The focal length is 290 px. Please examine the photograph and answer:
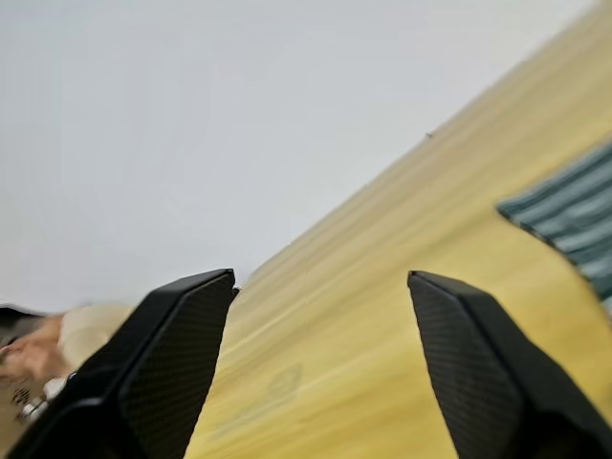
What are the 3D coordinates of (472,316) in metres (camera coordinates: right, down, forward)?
(0.035, 0.015, 0.063)

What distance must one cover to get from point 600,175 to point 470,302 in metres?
0.294

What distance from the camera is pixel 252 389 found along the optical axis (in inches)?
13.77

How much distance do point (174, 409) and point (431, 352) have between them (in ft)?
0.225

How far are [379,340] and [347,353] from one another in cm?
3.7

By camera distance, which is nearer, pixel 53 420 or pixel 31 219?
pixel 53 420

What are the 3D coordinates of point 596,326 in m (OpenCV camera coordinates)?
(0.164, 0.046, 0.165)

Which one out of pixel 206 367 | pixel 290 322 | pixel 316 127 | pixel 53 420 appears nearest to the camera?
pixel 53 420

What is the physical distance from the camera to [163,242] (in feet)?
2.862

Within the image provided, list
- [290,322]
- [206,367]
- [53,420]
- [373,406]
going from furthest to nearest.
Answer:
[290,322] > [373,406] > [206,367] > [53,420]

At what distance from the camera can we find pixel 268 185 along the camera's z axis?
76.8 cm

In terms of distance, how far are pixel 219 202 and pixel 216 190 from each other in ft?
0.106

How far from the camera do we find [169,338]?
63 millimetres

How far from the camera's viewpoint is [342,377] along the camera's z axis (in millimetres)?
268

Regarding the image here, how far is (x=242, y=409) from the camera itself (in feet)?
1.085

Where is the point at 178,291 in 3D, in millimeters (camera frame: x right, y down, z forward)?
(-33, 11, 72)

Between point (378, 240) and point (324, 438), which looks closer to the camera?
point (324, 438)

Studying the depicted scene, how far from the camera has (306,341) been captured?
359 mm

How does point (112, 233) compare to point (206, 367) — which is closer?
point (206, 367)

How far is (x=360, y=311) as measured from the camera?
0.333m

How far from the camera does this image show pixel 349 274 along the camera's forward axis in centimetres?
42.6

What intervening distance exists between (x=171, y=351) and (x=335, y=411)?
217 millimetres
